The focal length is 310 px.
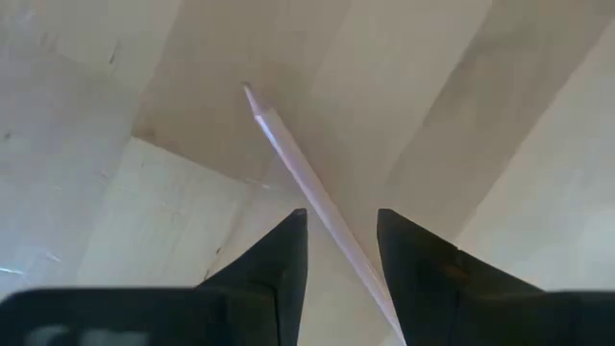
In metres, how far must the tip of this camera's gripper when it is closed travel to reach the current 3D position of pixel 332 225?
0.018

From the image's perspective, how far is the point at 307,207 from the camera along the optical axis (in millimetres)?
122

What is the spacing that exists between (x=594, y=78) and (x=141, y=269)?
0.646 feet

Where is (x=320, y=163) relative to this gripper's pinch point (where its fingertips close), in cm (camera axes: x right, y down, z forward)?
(-0.5, -2.2, 0.8)

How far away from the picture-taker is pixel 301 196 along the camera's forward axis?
12.0 cm

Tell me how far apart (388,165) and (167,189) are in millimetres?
83

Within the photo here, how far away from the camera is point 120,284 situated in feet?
0.389

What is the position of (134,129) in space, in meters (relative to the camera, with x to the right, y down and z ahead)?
(-0.056, -0.015, 0.101)

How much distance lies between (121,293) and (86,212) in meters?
0.091

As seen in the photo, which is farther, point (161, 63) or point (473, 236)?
point (473, 236)

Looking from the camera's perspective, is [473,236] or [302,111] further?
[473,236]

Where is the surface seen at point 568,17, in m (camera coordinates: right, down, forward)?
(0.099, -0.059, 0.116)

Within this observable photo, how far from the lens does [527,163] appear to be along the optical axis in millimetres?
135

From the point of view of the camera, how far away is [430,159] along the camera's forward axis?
12.5 centimetres

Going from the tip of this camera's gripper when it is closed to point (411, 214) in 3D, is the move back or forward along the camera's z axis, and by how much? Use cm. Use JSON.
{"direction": "forward", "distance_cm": 2.4}

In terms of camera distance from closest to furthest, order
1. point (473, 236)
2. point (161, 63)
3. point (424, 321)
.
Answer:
1. point (424, 321)
2. point (161, 63)
3. point (473, 236)

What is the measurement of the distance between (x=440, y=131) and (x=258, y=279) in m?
0.094

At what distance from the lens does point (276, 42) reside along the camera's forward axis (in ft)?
0.330

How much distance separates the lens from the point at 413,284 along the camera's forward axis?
75 millimetres

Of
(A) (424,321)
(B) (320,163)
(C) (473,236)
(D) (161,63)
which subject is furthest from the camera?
(C) (473,236)

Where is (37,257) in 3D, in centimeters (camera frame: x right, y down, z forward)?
(-9.5, 2.9, 10.9)

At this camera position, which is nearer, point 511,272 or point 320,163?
point 320,163

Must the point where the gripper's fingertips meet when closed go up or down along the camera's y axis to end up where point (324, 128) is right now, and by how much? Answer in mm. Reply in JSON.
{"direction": "up", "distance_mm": 35}

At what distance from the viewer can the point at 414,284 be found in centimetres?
7.5

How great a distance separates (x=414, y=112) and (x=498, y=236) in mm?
78

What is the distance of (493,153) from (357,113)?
0.208 feet

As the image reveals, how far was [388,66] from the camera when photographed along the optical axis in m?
0.110
